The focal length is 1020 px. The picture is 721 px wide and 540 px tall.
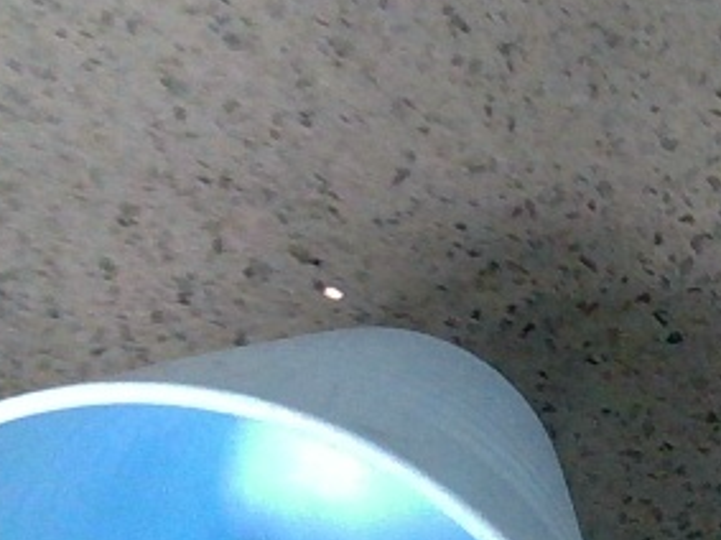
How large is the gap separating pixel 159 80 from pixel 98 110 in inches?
0.50

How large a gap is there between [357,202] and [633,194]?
4.8 centimetres

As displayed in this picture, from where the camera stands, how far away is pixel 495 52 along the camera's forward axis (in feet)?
0.591

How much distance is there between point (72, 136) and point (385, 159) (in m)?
0.059

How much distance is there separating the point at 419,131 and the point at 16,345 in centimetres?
8.4

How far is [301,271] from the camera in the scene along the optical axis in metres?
0.185

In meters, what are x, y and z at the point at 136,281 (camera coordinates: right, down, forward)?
(-0.040, 0.003, 0.192)

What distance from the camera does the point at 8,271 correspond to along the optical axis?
19.8 centimetres

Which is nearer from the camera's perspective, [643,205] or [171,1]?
[643,205]

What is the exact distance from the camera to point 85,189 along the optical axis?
0.644ft

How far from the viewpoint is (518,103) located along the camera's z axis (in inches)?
7.02

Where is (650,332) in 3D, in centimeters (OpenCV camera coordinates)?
(4.9, 1.0, 16.9)

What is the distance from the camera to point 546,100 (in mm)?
177

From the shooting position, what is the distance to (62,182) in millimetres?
197

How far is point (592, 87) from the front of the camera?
0.175 m

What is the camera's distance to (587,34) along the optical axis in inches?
6.95

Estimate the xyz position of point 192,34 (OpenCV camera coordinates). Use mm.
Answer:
(-29, -41, 194)

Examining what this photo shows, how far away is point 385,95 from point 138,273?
5.5cm
